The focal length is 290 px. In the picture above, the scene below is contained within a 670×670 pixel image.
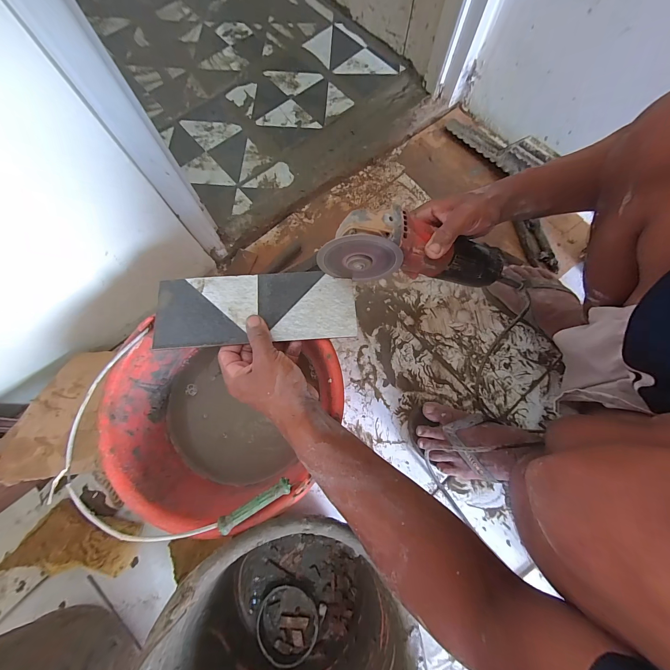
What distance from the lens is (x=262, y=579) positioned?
45.2 centimetres

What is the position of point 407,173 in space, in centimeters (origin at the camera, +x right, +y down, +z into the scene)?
(16.5, -37.0, 66.3)

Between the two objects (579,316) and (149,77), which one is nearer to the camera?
(579,316)

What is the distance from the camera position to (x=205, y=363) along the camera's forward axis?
1.467 feet

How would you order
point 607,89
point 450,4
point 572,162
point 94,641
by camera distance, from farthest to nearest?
point 450,4 > point 607,89 > point 94,641 > point 572,162

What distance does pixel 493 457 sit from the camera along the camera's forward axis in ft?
1.522

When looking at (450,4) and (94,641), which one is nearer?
(94,641)

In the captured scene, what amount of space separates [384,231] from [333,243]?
0.221ft

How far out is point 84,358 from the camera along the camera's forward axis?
46.9 cm

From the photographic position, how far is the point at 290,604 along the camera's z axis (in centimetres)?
45.0

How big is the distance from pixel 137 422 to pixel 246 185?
1.718 ft

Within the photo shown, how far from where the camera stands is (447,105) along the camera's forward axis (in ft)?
2.279

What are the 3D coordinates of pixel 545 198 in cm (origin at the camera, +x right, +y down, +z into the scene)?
(25.8, -16.7, 35.7)

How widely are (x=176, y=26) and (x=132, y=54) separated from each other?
14.6cm

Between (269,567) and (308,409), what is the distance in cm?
34.3

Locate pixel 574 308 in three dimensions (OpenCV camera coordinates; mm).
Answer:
(419, -47, 508)

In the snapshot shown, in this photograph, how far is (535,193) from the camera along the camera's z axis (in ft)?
1.168

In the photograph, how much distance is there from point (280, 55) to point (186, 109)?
0.925 feet

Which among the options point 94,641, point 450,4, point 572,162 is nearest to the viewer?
point 572,162

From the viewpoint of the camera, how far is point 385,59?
747 millimetres

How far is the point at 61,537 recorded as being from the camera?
0.425 m

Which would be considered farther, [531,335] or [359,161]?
[359,161]

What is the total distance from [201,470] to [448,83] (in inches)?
36.53
